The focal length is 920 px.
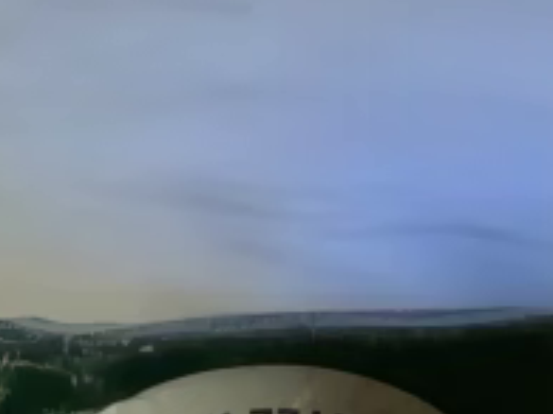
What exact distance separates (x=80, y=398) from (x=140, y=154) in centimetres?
9.7

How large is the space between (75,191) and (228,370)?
0.109 meters

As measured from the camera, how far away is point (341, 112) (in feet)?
0.507

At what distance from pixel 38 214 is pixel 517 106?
0.092 m

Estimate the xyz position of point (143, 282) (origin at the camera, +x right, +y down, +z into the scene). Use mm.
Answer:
(-27, 15, 186)

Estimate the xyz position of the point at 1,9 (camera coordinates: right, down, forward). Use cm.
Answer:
(-4.6, -3.2, 15.4)

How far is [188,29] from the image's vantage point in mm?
150

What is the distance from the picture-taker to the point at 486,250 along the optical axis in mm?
167

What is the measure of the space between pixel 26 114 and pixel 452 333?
0.112 m

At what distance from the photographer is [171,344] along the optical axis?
0.243 feet

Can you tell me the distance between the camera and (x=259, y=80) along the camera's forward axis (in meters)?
0.154

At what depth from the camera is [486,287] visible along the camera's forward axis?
0.172m

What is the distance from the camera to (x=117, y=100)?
161mm

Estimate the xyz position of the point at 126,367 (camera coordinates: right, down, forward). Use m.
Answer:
(-0.012, 0.013, 0.074)

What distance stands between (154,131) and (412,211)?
0.156 ft

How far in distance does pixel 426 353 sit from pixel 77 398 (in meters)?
0.029

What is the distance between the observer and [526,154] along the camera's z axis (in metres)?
0.153

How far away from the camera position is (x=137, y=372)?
0.241ft
